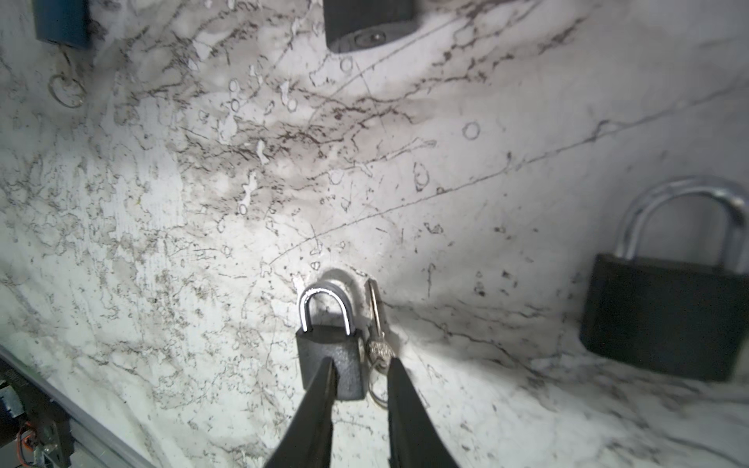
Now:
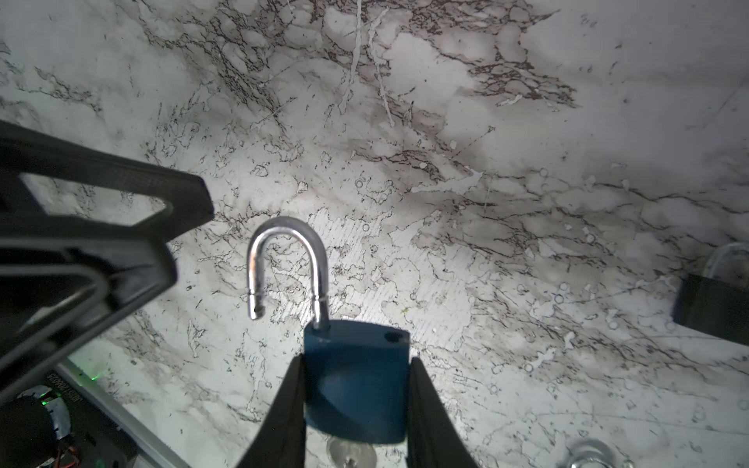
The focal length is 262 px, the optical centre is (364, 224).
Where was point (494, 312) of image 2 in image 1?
[194, 159]
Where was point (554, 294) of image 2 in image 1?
[229, 101]
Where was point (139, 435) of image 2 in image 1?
[64, 403]
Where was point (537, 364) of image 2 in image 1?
[247, 200]
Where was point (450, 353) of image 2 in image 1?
[183, 229]
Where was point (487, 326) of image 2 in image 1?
[195, 180]
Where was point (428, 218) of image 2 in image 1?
[114, 85]
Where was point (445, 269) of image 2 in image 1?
[145, 135]
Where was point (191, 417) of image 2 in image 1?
[77, 375]
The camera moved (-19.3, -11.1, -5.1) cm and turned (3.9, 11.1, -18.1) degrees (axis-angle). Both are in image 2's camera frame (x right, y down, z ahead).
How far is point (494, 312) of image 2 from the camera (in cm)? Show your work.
Same point in image 1: (194, 159)
Lens distortion: small
With the camera's turn undone = (194, 159) rotated by (-3.9, -11.1, 18.1) degrees = (149, 105)
Parallax in x = 149 - 494 = -345 px
Pixels from centre = 149 - 364 = -215 px
Depth = (focal length × move right - pixels from centre × move ahead) / parallax = (262 × (-19.3) - (-215) × (-5.1)) / (-345) = (-5056.6 - 1096.5) / (-345) = -6153.1 / (-345) = 17.8 cm
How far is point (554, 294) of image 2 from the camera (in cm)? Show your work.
Same point in image 1: (229, 101)
Lens distortion: small, but non-square pixels can throw off triangulation
Estimated depth ≈ 16.9 cm
